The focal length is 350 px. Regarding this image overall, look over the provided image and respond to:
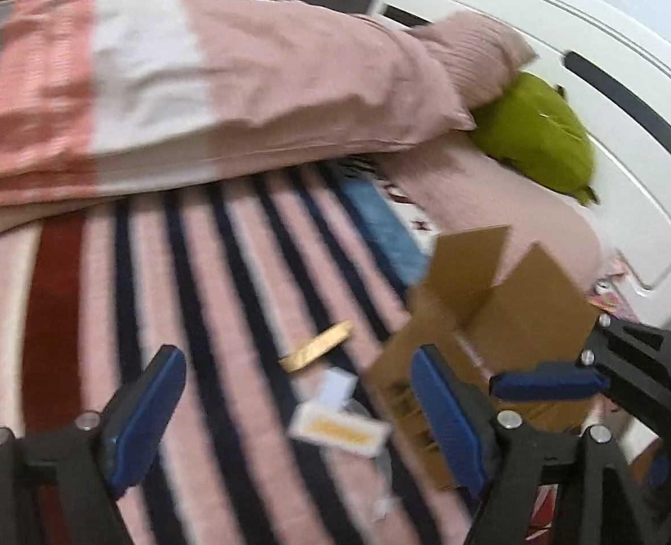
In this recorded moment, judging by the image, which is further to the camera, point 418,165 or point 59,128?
point 418,165

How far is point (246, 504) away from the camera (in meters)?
0.243

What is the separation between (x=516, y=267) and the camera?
348 millimetres

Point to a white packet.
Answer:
[337, 430]

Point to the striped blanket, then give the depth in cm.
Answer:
(198,268), 39.2 cm

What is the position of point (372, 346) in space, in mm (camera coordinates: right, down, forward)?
(43, 85, 397)

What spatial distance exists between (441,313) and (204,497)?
0.239 meters

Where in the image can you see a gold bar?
(317,354)

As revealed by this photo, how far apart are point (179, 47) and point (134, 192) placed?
0.724 feet

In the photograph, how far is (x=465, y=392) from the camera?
91 millimetres

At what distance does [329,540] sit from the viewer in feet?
0.790

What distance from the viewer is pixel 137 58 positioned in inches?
13.82

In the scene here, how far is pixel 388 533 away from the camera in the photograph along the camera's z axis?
257 mm

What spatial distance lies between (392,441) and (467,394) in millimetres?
273

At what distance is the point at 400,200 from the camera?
0.618 m

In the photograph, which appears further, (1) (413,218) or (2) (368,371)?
(1) (413,218)

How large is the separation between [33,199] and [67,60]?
7.83 inches

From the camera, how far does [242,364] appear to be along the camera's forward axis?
1.090ft

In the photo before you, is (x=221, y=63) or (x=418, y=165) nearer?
(x=221, y=63)

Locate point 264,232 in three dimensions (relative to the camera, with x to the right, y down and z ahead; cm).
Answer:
(-9.6, -5.4, 46.7)
